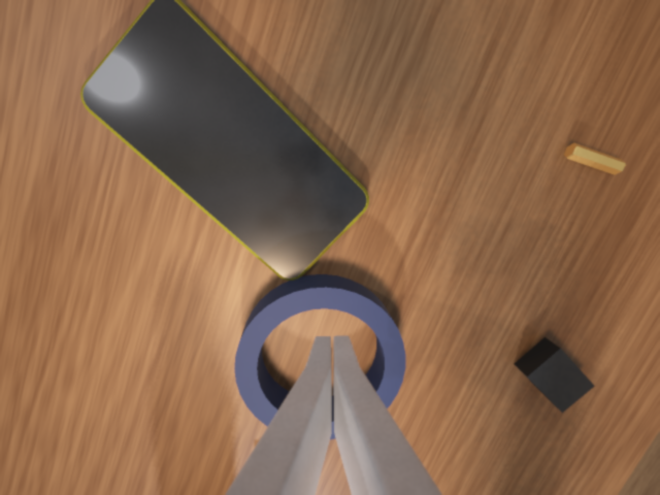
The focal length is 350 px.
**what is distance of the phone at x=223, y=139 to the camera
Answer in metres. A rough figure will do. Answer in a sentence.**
In camera coordinates, the phone at x=223, y=139 has a depth of 0.19 m.

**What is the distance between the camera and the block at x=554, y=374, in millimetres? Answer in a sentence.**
The block at x=554, y=374 lies at roughly 232 mm from the camera.

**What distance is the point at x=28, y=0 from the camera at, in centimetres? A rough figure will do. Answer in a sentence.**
The estimated depth of the point at x=28, y=0 from the camera is 17 cm.

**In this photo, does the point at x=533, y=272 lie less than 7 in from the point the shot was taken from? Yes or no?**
no

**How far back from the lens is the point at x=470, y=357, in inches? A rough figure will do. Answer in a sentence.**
Looking through the camera, the point at x=470, y=357 is about 10 in away.

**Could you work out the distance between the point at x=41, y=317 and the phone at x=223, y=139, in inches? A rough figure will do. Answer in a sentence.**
A string stretched from the point at x=41, y=317 to the phone at x=223, y=139 would measure 6 in.

